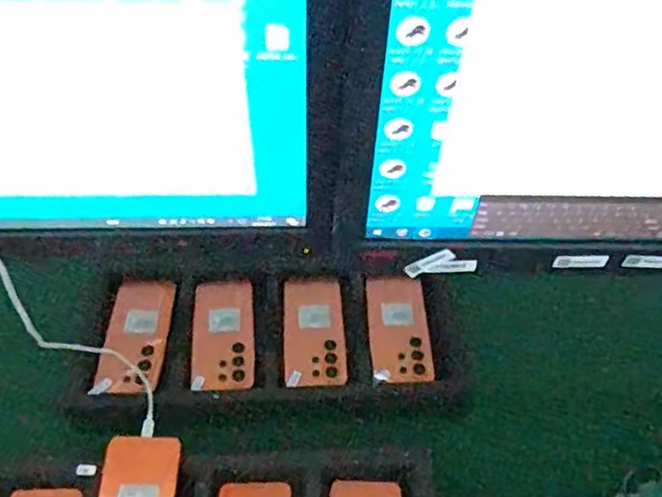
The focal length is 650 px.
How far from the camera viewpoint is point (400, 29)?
256mm

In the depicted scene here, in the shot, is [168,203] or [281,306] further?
[281,306]

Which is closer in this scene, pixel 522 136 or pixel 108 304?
pixel 522 136

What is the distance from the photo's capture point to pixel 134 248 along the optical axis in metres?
0.860

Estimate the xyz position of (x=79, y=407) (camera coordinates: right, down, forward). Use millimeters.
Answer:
(-304, 192, 782)

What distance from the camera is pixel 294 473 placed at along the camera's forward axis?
72.4 centimetres

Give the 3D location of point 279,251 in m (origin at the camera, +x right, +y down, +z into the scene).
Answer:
(-0.072, 0.004, 0.898)

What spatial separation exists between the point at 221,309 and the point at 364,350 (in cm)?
20.1

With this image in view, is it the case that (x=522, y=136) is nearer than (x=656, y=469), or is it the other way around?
(x=522, y=136)

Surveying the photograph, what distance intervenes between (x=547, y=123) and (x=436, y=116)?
66 mm

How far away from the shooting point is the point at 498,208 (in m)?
0.349

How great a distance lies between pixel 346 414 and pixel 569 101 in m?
0.544

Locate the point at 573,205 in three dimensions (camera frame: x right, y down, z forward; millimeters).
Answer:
(130, -23, 348)

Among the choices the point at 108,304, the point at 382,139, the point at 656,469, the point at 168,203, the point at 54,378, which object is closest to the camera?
the point at 382,139

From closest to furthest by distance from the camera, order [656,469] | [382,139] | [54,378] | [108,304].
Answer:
[382,139] → [656,469] → [54,378] → [108,304]

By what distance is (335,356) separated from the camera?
0.835 meters

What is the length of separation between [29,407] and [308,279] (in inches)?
14.91

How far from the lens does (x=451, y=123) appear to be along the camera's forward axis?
0.298 m

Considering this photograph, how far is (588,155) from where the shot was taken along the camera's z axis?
0.331 m

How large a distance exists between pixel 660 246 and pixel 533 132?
117 mm

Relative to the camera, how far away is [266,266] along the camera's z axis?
90.2 cm

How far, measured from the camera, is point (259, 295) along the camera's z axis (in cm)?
89.5

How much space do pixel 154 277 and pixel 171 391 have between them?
185 mm
